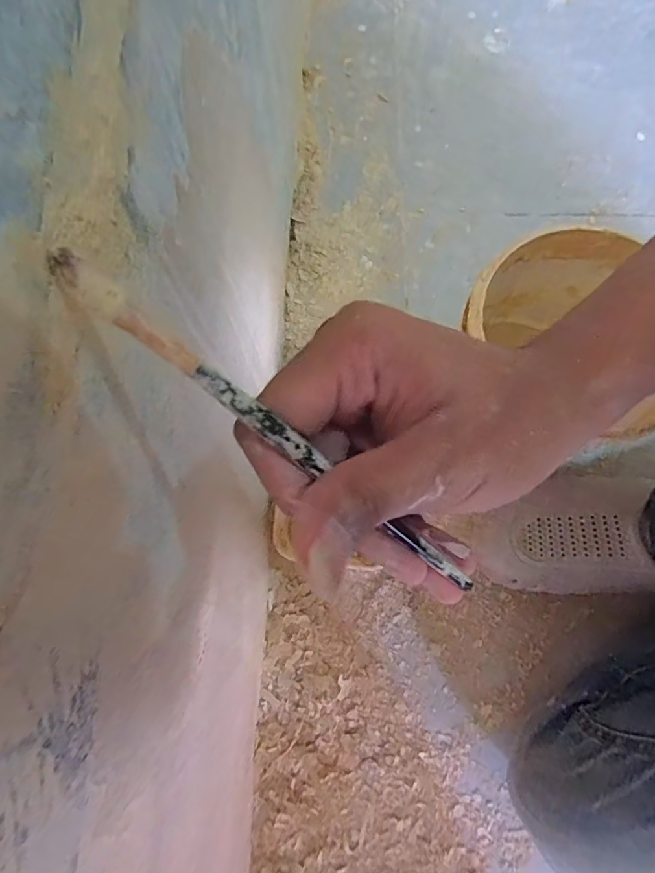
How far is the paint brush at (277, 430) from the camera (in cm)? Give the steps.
Opposite edges: (47, 256), (470, 589)
True size parallel to the image plane: about 15.3 cm
Size in the image = sqrt((470 - 47)^2 + (589 - 256)^2) = 538 px
Focal length: about 470 px
Distance from the camera = focal length * true size / size in the image = 470 * 15.3 / 538 = 13.4 cm
